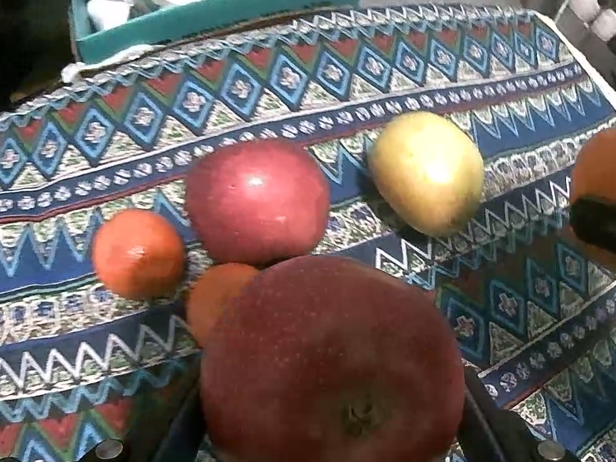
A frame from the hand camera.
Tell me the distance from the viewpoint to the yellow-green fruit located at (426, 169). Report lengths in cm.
around 19.8cm
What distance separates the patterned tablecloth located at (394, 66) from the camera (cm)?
around 28.9cm
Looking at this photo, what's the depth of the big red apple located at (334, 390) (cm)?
around 7.8cm
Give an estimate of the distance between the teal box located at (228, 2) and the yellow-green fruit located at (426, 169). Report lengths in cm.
around 31.4cm
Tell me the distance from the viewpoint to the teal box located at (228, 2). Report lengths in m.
around 0.341m
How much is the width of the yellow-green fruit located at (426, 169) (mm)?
around 69mm
